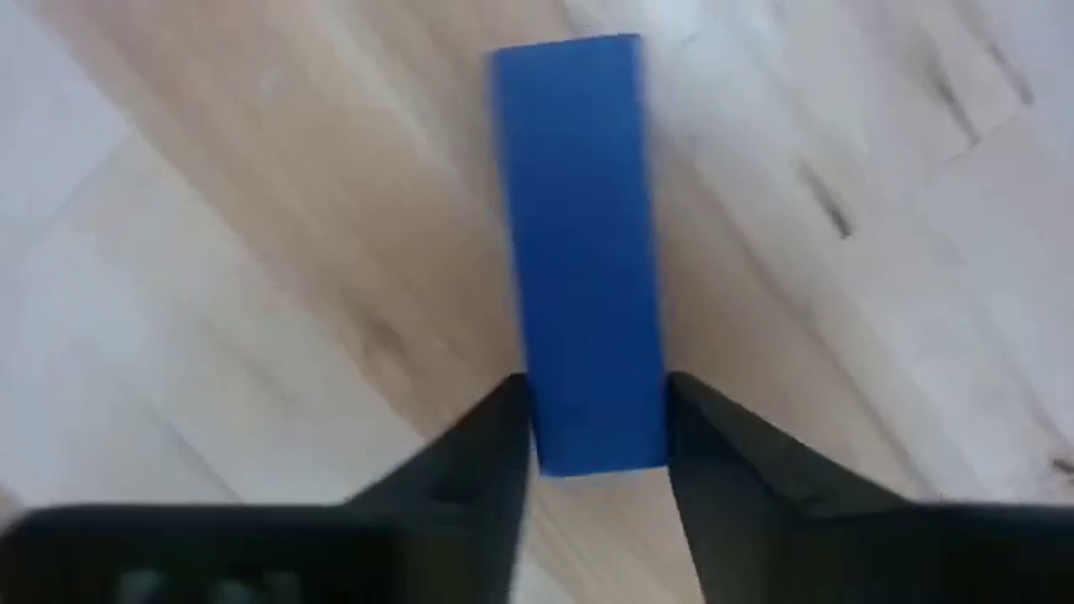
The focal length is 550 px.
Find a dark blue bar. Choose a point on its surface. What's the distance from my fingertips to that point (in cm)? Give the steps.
Where the fingertips would meet: pixel (598, 397), depth ≈ 10.9 cm
Dark blue bar: pixel (571, 250), depth ≈ 9.2 cm
Ahead = object depth - fingertip depth = 9.2 - 10.9 = -1.7 cm
Right of the fingertips ≈ -0.6 cm
Down from the fingertips ≈ -2.7 cm
Total distance = sqrt(ahead^2 + right^2 + down^2) = sqrt((-1.7)^2 + (-0.6)^2 + (-2.7)^2) = 3.2 cm
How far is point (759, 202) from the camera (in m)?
0.10
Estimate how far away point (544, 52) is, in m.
0.09
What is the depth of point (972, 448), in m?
0.11
